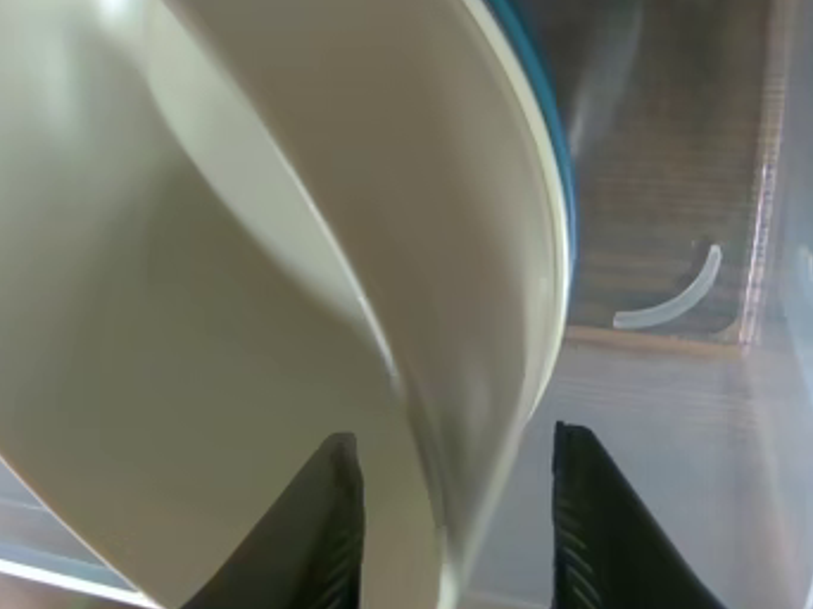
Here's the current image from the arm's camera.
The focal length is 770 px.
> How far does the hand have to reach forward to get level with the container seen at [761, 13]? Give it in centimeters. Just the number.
10.6
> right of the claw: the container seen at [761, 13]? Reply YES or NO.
YES
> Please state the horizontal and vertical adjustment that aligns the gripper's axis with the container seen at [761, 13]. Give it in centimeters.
7.4 to the right / 3.5 up
